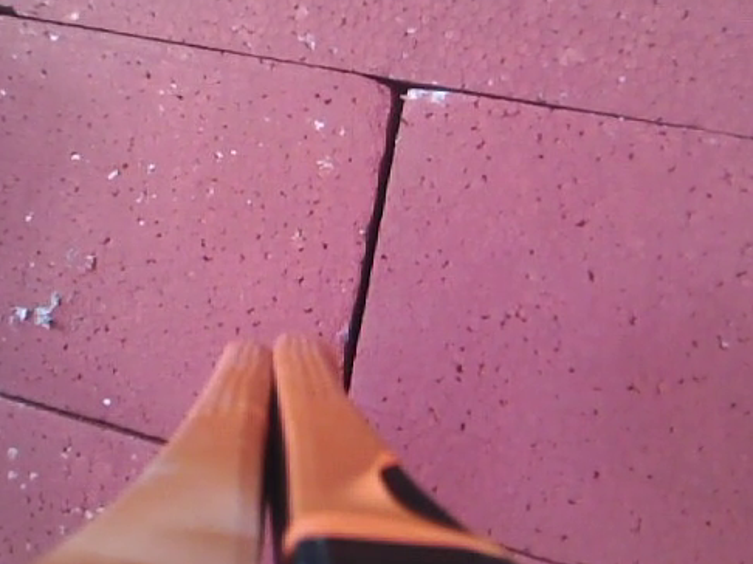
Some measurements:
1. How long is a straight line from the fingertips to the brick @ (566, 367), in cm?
11.7
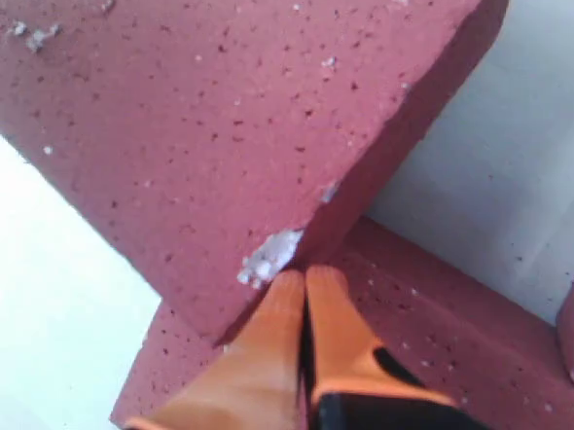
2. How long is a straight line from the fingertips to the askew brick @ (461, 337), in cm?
5.9
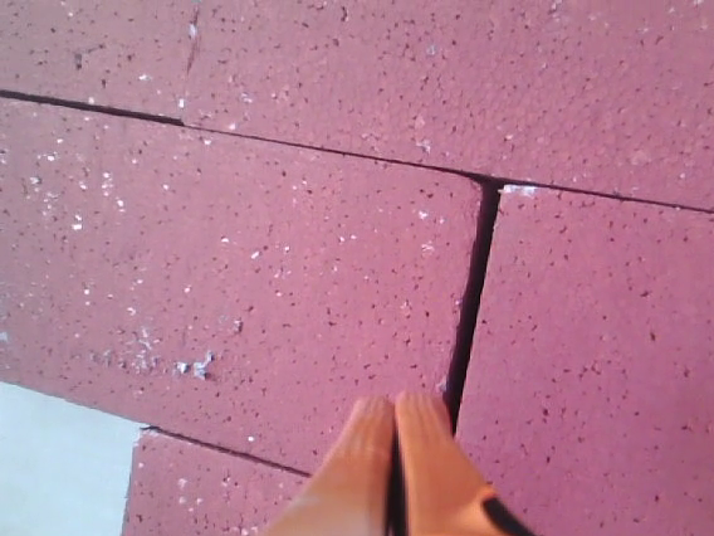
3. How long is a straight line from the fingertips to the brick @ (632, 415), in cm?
11.6
